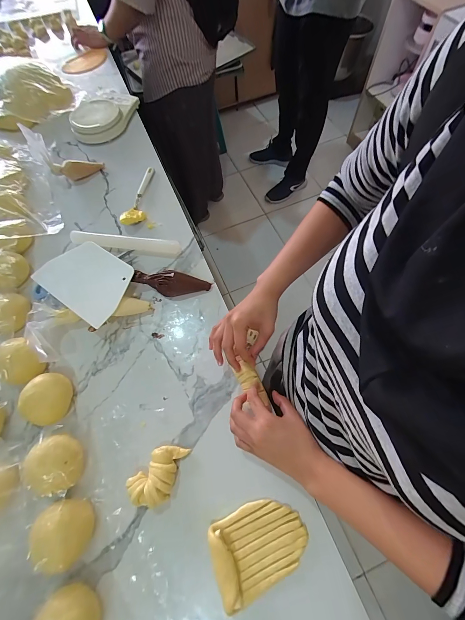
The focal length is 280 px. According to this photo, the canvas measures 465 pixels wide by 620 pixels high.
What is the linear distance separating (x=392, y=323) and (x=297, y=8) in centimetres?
127.2

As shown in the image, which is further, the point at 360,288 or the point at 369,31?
the point at 369,31

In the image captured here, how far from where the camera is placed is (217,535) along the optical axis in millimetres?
350

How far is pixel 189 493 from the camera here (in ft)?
1.257

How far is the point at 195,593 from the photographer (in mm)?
338

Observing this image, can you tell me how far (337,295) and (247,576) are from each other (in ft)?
1.191

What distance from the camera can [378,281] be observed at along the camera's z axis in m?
0.187

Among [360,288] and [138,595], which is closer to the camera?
[360,288]

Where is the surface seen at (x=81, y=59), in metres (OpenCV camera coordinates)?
(-0.509, -0.846, 0.941)

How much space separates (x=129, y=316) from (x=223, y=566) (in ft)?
1.241

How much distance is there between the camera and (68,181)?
0.657 metres

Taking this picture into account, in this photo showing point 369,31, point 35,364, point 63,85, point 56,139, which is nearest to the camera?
point 35,364

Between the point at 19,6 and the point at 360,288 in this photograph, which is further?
the point at 19,6

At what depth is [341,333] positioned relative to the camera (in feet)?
0.729

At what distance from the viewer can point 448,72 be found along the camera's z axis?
0.184 metres

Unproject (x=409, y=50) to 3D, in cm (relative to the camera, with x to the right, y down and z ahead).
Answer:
(85.8, -125.6, 134.9)

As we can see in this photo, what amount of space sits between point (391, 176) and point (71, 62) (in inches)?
46.53

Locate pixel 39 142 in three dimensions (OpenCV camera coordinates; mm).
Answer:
(-428, -371, 618)

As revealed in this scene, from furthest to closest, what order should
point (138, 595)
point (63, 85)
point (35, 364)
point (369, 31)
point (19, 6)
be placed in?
1. point (369, 31)
2. point (19, 6)
3. point (63, 85)
4. point (35, 364)
5. point (138, 595)

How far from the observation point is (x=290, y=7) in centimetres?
94.2

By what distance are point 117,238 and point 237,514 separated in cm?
51.2

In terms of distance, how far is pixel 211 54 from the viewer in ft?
3.160

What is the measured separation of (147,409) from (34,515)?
0.186 m
